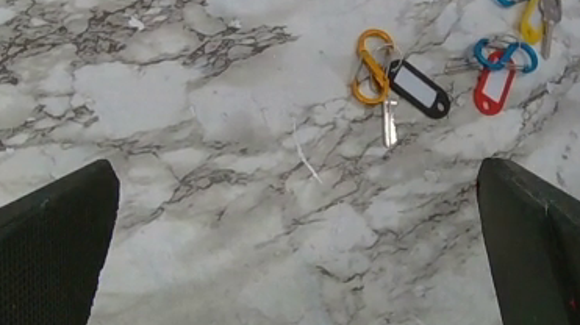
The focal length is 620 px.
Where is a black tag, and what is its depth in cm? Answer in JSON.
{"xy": [419, 91], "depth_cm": 38.6}
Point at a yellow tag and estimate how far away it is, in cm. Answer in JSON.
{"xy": [533, 19], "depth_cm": 44.0}
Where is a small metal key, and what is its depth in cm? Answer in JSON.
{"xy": [388, 124], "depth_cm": 37.1}
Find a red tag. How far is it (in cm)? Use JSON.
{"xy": [494, 91], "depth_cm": 40.8}
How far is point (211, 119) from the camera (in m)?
0.331
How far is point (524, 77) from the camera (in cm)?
42.4
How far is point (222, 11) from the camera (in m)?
0.353
